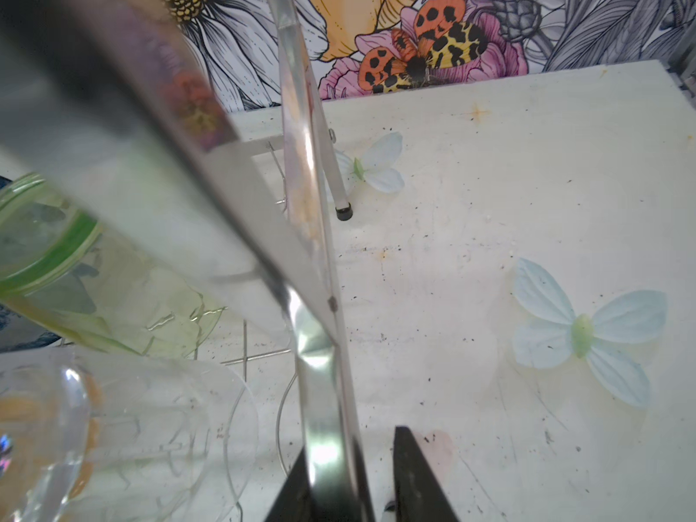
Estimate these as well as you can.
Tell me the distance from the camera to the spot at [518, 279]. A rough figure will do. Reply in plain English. About 23 cm.
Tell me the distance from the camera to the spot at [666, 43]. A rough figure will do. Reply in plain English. About 34 cm.
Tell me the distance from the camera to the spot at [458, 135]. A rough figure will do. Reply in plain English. About 32 cm.
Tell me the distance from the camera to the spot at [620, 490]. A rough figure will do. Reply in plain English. About 16 cm.
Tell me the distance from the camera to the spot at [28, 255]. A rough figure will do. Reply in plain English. About 12 cm.
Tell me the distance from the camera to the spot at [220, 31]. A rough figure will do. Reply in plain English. About 35 cm.
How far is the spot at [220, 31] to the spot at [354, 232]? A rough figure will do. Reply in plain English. That's roughly 28 cm.
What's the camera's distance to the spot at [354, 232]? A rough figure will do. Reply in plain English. About 28 cm from the camera.
